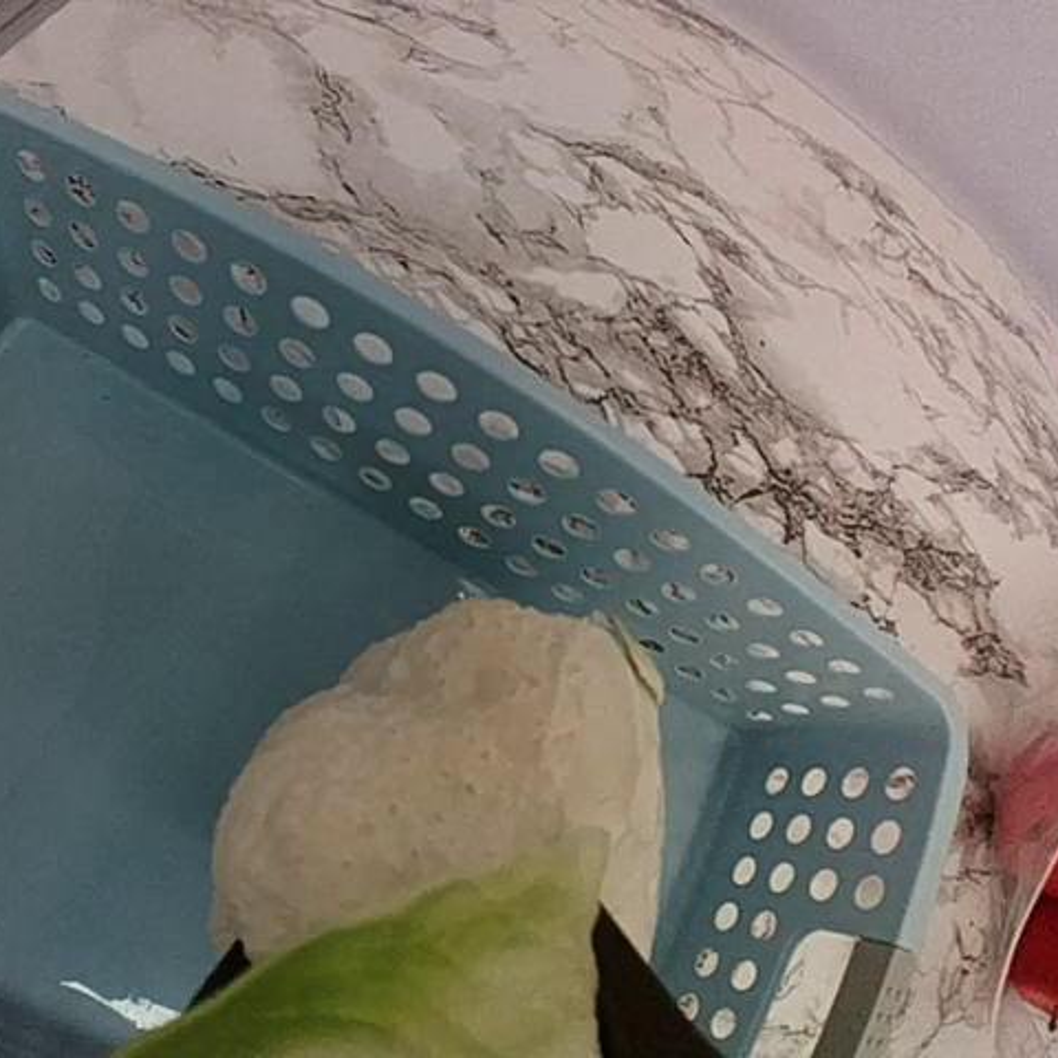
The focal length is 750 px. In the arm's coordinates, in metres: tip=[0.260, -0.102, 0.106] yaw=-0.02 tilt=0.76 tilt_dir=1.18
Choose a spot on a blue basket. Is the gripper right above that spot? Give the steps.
Blue basket: at (36, 552)
Going straight down, the gripper lands at: (431, 930)
Offset right in the picture ≈ -0.076 m
Offset up in the picture ≈ 0.075 m
Picture right, in the arm's axes = (cos(yaw), sin(yaw)) = (cos(-0.02), sin(-0.02)) = (1.000, -0.020)
Picture up, in the arm's axes = (-sin(yaw), cos(yaw)) = (0.020, 1.000)
Move = offset right * picture right + offset up * picture up = -0.076 * (1.000, -0.020) + 0.075 * (0.020, 1.000) = (-0.074, 0.077) m
New position = tip + move = (0.260, -0.102) + (-0.074, 0.077) = (0.186, -0.025) m
Distance to move = sqrt((-0.074)^2 + 0.077^2) = 0.107 m
Lined up (within 0.02 m)? 0.107 >= 0.02, so no
